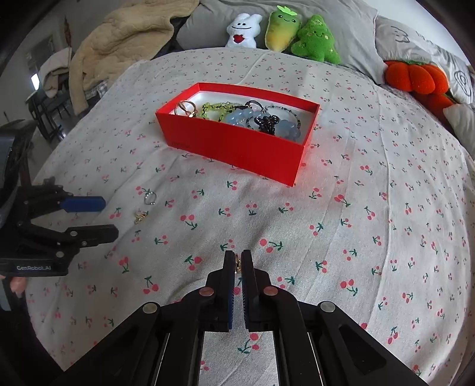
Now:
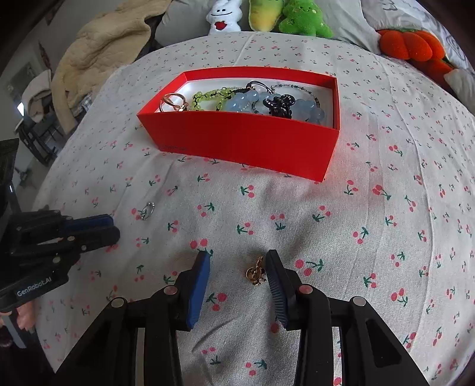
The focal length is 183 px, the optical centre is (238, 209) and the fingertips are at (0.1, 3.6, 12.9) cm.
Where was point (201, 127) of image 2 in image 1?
[204, 132]
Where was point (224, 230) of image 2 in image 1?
[208, 211]
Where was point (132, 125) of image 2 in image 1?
[146, 119]
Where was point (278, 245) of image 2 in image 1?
[248, 226]
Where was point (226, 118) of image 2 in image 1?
[224, 128]
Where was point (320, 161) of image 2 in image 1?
[290, 170]
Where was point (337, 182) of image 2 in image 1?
[305, 188]
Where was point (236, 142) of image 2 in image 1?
[229, 147]
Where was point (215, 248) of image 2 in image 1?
[199, 223]
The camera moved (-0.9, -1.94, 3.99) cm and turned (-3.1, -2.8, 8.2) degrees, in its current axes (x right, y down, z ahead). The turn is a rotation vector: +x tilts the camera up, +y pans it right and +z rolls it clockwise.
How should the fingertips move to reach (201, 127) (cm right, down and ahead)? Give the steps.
In image 1: (204, 132)
Lens distortion: small
Without the rotation = (204, 132) rotated by (3.1, 2.8, -8.2) degrees = (201, 126)
Disparity in y = 126 - 127 = -1 px, too small to triangulate
Depth: about 13.4 cm
Right of the camera: about -3.0 cm
Down from the camera: about -6.5 cm
From the fingertips = (right, down, depth) - fingertips = (-3.0, -6.5, 13.4) - (0.1, 3.6, 12.9) = (-3.1, -10.1, 0.5) cm
Would closing now pinch that exact spot? no
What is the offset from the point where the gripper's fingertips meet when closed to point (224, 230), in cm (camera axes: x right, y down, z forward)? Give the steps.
In image 1: (208, 211)
Lens distortion: small
Without the rotation = (208, 211) rotated by (3.1, 2.8, -8.2) degrees = (217, 205)
Disparity in y = 205 - 230 = -25 px
Pixels from centre = 205 - 209 = -4 px
Depth = (focal length * move down - pixels from centre * move ahead) / disparity = (183 * (-1.94) - (-4) * 3.99) / (-25) = (-355.02 - (-15.96)) / (-25) = -339.06 / (-25) = 13.6 cm
Right of the camera = (x - centre x) * depth / focal length = (224 - 238) * 13.6 / 183 = -1.0 cm
Down from the camera = (y - centre y) * depth / focal length = (230 - 209) * 13.6 / 183 = 1.6 cm
From the fingertips = (right, down, depth) - fingertips = (-1.0, 1.6, 13.6) - (0.1, 3.6, 12.9) = (-1.1, -2.0, 0.7) cm
Would closing now pinch that exact spot? maybe
